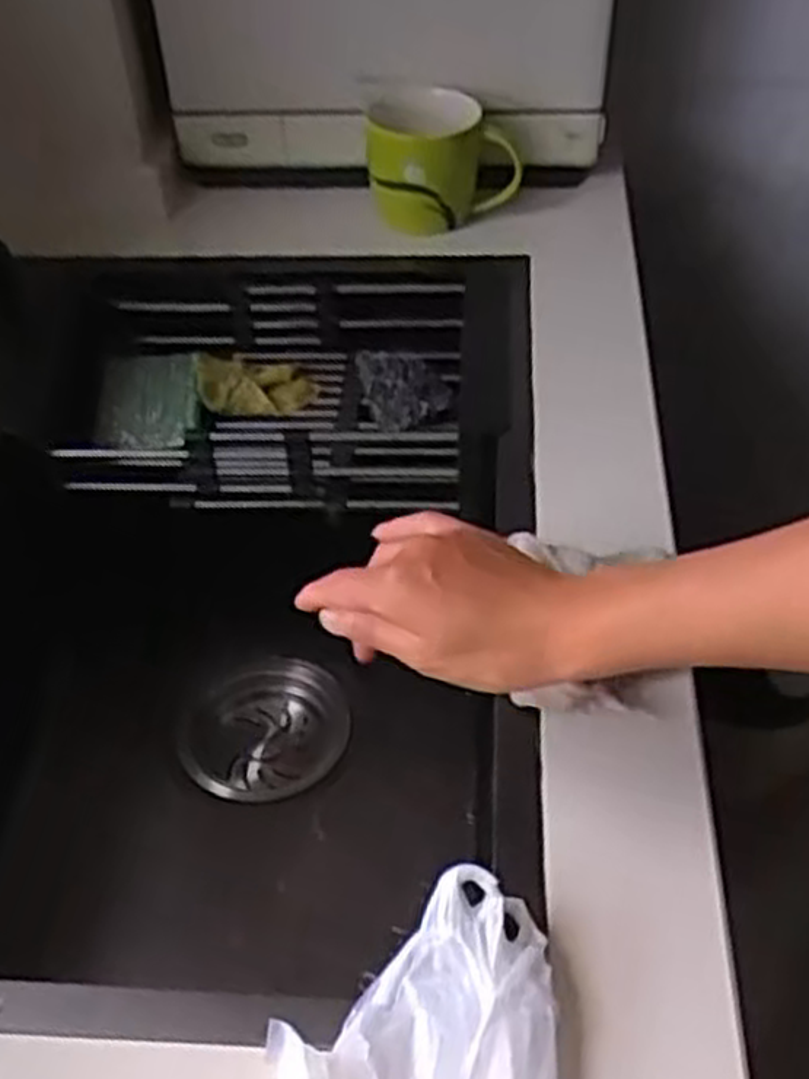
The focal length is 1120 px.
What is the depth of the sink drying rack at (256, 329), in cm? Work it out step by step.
Edge pixels: (51, 452), (460, 459)
Physical size ≈ 34.0 cm
Size in the image = √((460 - 51)² + (459 - 452)²) = 409 px
Distance from the camera = focal length · physical size / size in the image = 1120 · 34.0 / 409 = 93.1 cm
